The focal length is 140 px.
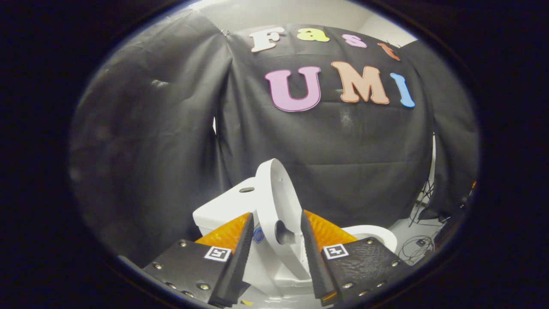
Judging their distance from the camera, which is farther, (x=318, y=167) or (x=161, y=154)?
(x=318, y=167)

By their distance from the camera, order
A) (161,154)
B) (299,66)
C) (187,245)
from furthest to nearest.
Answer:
(299,66), (161,154), (187,245)

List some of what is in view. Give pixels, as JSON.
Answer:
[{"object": "toilet lid", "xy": [274, 201]}, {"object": "tank", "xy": [223, 206]}]

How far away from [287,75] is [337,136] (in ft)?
1.610

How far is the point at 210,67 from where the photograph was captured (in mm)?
545

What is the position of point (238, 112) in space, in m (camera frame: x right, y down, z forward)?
(-0.221, -0.307, 0.723)

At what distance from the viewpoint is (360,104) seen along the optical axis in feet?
2.077

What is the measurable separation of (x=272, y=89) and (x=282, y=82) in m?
0.079

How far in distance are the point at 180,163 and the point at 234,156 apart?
0.983ft

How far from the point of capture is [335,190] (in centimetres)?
71.9

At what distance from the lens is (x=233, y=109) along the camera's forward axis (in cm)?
70.6

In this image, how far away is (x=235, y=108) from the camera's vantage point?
0.710m

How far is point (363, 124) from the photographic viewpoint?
0.651 m

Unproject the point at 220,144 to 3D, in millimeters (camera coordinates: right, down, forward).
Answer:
(-318, -96, 722)

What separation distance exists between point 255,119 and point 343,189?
662mm

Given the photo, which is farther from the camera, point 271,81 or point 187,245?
point 271,81

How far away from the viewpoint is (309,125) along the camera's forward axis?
0.699 metres

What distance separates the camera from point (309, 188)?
0.746 m
